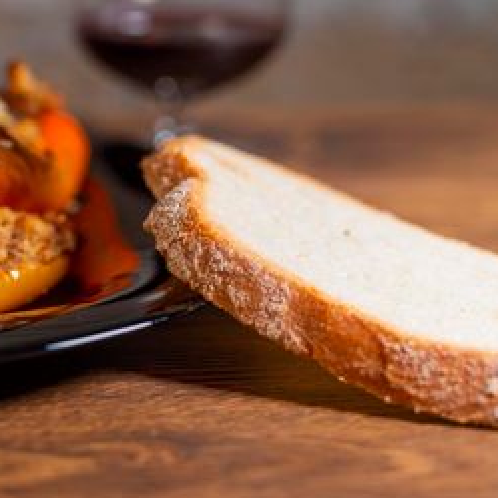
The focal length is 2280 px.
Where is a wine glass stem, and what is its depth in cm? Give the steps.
Location: (169, 113)
Edges: (167, 139), (171, 79)
Span in pixels = √((171 - 167)² + (139 - 79)²) = 60 px
Physical span ≈ 2.4 cm
Depth = focal length × physical span / span in pixels = 2280 × 2.4 / 60 = 91.2 cm
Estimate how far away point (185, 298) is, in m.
0.61
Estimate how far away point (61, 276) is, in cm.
65.5
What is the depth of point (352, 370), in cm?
59.8
